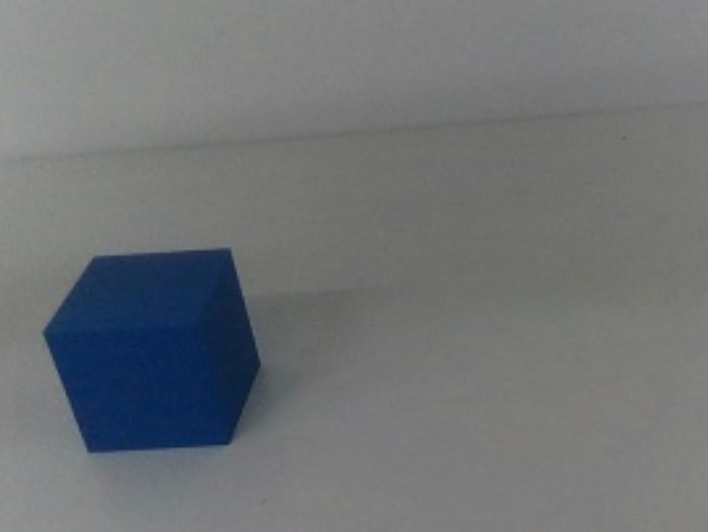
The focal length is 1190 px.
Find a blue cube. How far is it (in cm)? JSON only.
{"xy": [148, 330], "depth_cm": 38.9}
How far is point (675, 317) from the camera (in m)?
0.463
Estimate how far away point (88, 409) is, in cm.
40.8
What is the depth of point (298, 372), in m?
0.451
